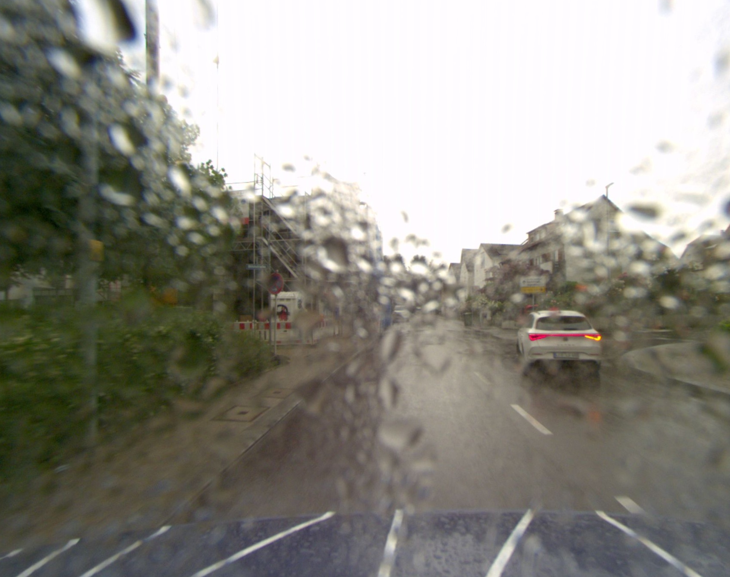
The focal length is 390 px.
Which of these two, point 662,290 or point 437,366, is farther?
point 662,290

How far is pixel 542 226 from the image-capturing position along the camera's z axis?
37.4m

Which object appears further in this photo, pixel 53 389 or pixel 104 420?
pixel 104 420

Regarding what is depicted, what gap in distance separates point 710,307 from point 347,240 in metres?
21.6

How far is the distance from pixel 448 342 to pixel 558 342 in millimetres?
9776

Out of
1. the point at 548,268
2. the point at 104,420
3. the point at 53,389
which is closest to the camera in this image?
the point at 53,389

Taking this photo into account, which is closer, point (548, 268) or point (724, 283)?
point (724, 283)

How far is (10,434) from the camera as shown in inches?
135

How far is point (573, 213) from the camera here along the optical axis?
122ft

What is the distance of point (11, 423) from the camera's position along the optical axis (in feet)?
11.4

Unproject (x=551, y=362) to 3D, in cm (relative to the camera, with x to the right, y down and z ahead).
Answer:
(396, 157, 780)

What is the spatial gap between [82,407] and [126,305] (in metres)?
23.4

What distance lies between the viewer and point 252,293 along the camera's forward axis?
21256 mm

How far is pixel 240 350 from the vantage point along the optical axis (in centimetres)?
822

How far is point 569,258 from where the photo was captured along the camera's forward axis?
3288 cm

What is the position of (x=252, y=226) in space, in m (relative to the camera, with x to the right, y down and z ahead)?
(-5.82, -3.20, 21.70)

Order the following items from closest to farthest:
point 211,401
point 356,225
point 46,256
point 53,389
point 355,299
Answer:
point 53,389 < point 46,256 < point 211,401 < point 356,225 < point 355,299

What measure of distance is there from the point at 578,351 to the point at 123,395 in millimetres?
7767

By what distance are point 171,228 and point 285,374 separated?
416 centimetres

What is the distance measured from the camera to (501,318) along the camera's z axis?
29434mm

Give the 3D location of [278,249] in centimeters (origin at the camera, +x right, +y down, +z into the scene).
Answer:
(-439, -197, 2113)

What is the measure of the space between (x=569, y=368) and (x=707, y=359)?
4.97 m

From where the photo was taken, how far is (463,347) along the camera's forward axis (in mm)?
15192
